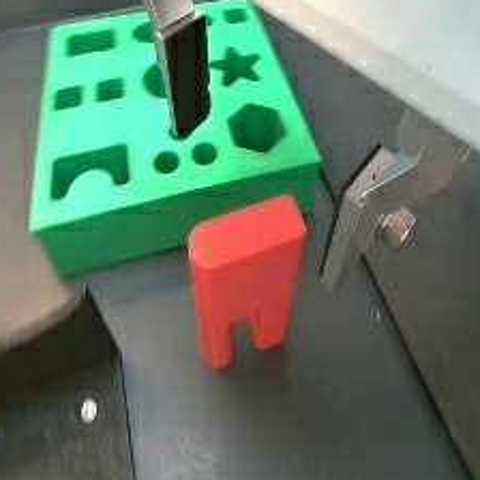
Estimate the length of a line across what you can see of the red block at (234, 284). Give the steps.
Physical size ~ 6.2 cm
Opposite edges: (193, 290), (297, 275)
Size in the image = sqrt((297 - 193)**2 + (290 - 275)**2) = 105 px
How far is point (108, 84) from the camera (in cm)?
33.0
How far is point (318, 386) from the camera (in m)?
0.24
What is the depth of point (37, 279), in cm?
28.1
